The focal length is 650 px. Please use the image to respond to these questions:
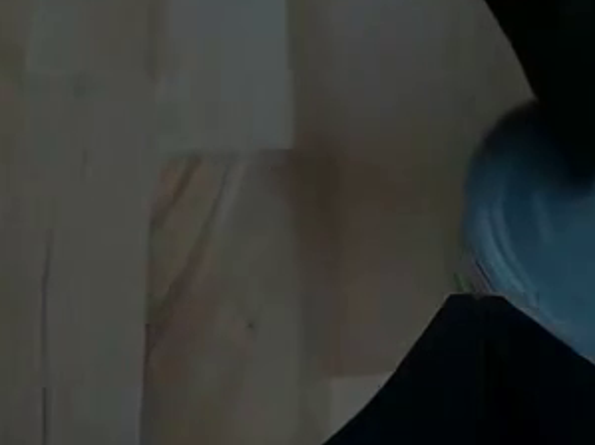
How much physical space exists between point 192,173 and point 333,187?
0.05m

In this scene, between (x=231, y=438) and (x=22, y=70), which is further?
(x=22, y=70)

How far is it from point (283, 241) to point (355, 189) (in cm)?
3.0

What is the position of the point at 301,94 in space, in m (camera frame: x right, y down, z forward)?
(0.002, -0.047, 0.236)

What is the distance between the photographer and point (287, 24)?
24.9 centimetres

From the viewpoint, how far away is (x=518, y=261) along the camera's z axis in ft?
0.60

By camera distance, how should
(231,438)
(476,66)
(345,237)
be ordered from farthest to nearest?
(476,66) > (345,237) > (231,438)

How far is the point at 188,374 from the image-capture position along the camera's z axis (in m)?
0.20

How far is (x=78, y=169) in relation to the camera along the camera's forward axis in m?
0.23

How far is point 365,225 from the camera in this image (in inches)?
8.41

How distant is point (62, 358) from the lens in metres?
0.20

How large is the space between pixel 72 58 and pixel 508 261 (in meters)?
0.17

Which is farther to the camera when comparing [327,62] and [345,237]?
[327,62]

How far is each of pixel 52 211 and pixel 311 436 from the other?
108 millimetres

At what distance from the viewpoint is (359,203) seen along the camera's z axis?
8.54 inches

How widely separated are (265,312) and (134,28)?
0.12 metres

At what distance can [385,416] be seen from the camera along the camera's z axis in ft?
0.21

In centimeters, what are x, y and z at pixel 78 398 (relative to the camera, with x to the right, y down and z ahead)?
(-6.0, 5.0, 19.6)

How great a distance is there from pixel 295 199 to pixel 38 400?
9.4 centimetres

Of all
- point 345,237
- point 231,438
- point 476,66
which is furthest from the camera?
point 476,66

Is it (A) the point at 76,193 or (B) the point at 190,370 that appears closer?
(B) the point at 190,370

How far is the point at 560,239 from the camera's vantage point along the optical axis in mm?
186

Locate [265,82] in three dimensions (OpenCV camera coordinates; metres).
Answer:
(-0.011, -0.051, 0.239)
